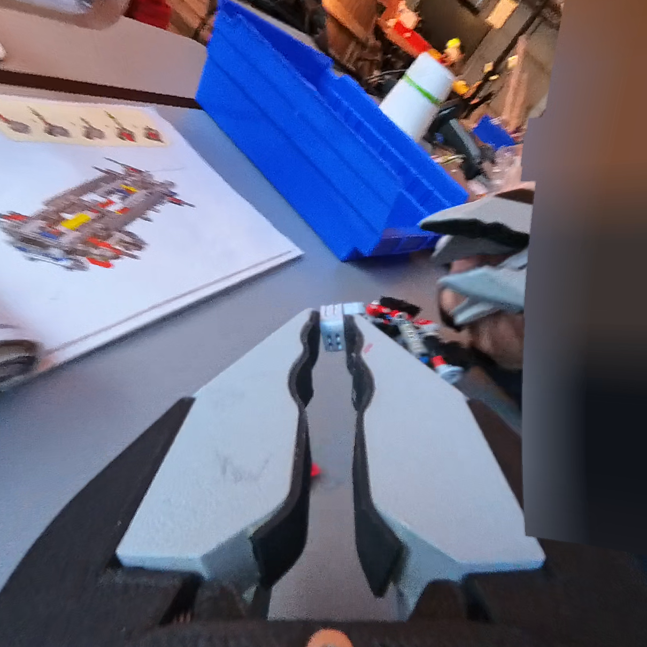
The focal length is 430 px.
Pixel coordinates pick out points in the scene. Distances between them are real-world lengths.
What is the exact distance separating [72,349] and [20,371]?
29 mm

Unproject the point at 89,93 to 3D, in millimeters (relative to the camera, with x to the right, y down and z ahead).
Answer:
(-196, -191, 388)

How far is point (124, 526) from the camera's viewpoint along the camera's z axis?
0.067 m

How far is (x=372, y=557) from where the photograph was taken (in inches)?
2.82

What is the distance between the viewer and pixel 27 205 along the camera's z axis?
0.248 metres

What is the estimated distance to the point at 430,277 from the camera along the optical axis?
22.99 inches

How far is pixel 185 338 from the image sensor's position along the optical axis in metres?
0.253

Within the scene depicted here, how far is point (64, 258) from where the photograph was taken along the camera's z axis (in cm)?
23.8

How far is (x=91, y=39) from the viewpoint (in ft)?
1.531

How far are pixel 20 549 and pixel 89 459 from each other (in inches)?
1.56

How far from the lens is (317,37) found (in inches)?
30.32

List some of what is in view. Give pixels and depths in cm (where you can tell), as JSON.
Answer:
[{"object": "red-and-black brick assembly", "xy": [408, 332]}, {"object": "small light-grey building brick", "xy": [331, 330], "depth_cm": 14.4}]

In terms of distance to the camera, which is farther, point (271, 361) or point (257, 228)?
point (257, 228)

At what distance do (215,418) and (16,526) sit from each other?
4.45 inches

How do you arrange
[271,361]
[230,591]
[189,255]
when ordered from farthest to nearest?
[189,255]
[271,361]
[230,591]

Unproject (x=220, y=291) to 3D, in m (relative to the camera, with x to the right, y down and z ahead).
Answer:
(-0.068, -0.019, 0.295)

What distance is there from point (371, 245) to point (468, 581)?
0.382 meters
